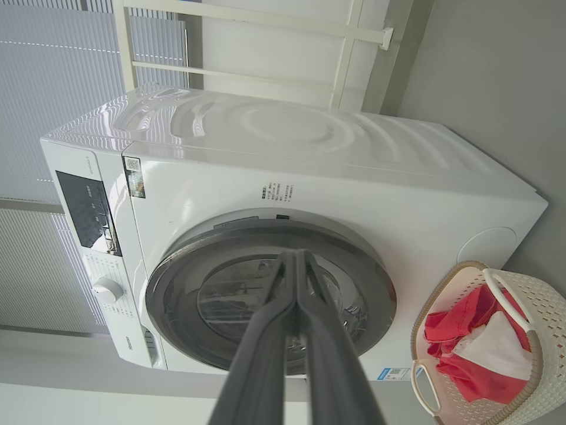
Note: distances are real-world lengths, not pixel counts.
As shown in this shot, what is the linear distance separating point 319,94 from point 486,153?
30.73 inches

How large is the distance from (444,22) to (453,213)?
0.826 meters

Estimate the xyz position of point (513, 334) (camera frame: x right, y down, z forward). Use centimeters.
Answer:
(37.1, 19.6, 43.7)

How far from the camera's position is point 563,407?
398 millimetres

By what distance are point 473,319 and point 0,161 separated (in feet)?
6.329

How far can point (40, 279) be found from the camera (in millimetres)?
1687

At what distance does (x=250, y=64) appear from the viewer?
1.251 m

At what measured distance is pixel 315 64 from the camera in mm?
1249

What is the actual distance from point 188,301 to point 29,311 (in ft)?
6.673

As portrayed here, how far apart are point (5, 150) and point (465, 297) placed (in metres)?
1.863

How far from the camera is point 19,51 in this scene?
45.71 inches

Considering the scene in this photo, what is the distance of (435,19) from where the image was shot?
1017 millimetres

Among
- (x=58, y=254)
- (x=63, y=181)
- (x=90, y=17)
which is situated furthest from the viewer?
(x=58, y=254)

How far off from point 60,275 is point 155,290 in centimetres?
165.8

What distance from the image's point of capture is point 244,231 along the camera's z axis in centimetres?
42.5

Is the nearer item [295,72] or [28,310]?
[295,72]

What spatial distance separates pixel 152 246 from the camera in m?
0.485

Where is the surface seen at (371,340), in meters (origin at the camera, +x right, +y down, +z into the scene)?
(0.176, 0.255, 0.554)

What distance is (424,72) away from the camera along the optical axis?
41.81 inches

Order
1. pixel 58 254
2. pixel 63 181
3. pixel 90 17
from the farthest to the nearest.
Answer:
1. pixel 58 254
2. pixel 90 17
3. pixel 63 181

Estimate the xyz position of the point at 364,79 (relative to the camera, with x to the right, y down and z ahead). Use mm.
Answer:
(347, -564, 1272)

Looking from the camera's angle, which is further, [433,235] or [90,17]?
[90,17]

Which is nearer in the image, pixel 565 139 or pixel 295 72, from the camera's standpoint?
pixel 565 139
